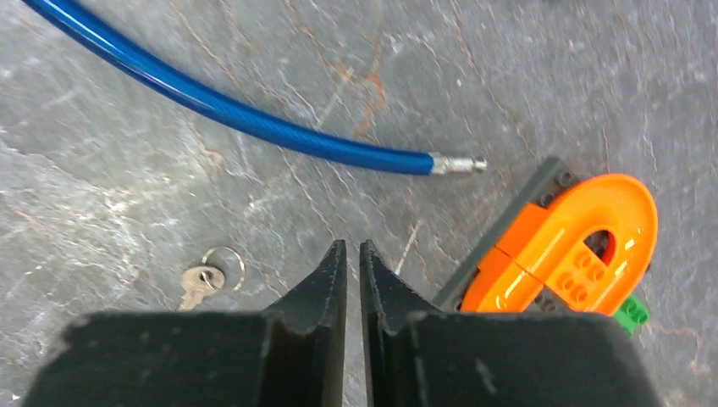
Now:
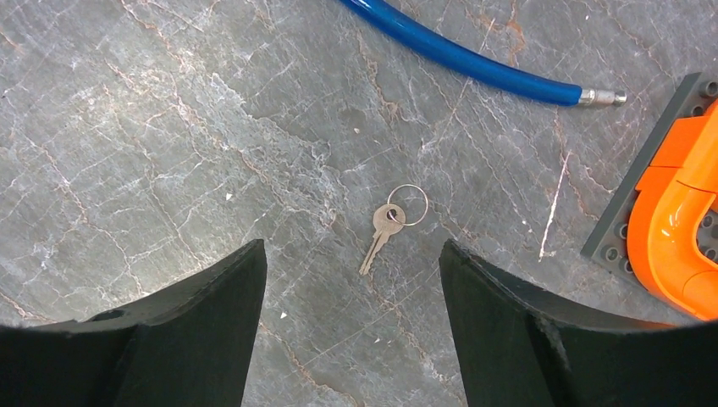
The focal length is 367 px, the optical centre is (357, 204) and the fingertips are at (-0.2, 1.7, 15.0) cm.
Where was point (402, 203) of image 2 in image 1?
[222, 263]
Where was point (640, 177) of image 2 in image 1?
[484, 256]
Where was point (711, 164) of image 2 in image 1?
[544, 256]
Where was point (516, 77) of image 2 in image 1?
[361, 151]
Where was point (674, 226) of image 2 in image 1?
[500, 308]
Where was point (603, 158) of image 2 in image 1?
[454, 230]
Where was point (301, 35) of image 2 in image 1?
[89, 55]
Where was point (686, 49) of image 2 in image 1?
[553, 130]
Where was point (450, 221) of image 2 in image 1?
[278, 283]
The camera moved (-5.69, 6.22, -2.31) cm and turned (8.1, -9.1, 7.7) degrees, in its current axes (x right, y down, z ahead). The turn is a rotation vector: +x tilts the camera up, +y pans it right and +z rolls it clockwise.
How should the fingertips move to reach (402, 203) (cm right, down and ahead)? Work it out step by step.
Match in image 1: (222, 263)
Lens distortion: small
Without the rotation = (222, 263) rotated by (-8.1, 9.1, -7.7) degrees = (294, 328)
Shift in y = 328 − 203 = 125 px
Pixels from centre = 328 − 204 = 124 px
Depth = (focal length × move down − pixels from centre × move ahead) / shift = (367 × 6.22 − 124 × (-2.31)) / 125 = (2282.74 − (-286.44)) / 125 = 2569.18 / 125 = 20.6 cm
Right of the camera = (x − centre x) × depth / focal length = (402 − 357) × 20.6 / 367 = 2.5 cm
Down from the camera = (y − centre y) × depth / focal length = (203 − 204) × 20.6 / 367 = -0.1 cm
Offset = (right, down, depth) − fingertips = (2.5, -0.1, 20.6) − (-0.2, 1.7, 15.0) = (2.7, -1.8, 5.6) cm
Would closing now pinch that exact spot? no
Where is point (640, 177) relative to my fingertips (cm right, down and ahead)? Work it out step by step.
Match in image 1: (484, 256)
Lens distortion: small
Without the rotation = (484, 256) rotated by (-8.1, 9.1, -7.7) degrees = (569, 293)
Shift in y = 293 − 177 = 116 px
Pixels from centre = 293 − 204 = 89 px
Depth = (focal length × move down − pixels from centre × move ahead) / shift = (367 × 6.22 − 89 × (-2.31)) / 116 = (2282.74 − (-205.59)) / 116 = 2488.33 / 116 = 21.5 cm
Right of the camera ≈ 16.8 cm
Down from the camera ≈ -1.6 cm
Offset = (right, down, depth) − fingertips = (16.8, -1.6, 21.5) − (-0.2, 1.7, 15.0) = (17.0, -3.3, 6.5) cm
Would closing now pinch that exact spot? no
